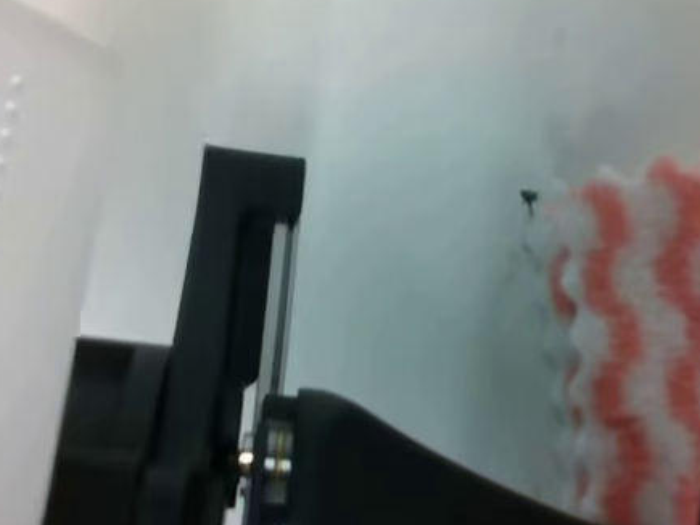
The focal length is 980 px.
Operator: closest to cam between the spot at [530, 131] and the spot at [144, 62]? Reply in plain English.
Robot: The closer one is the spot at [530, 131].
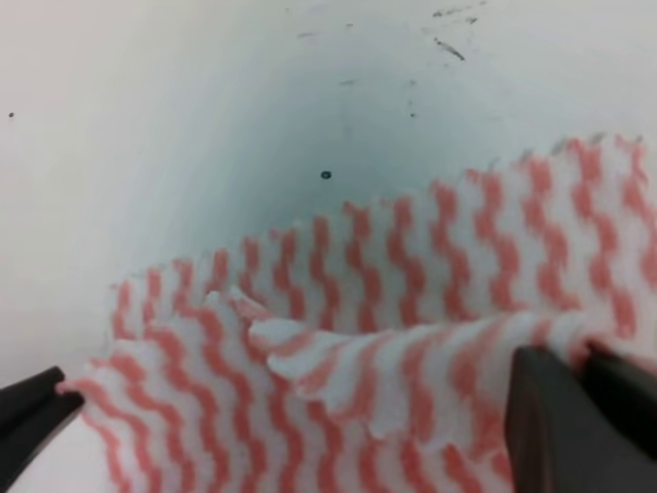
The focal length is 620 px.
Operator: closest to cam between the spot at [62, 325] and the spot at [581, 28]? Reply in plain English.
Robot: The closer one is the spot at [581, 28].
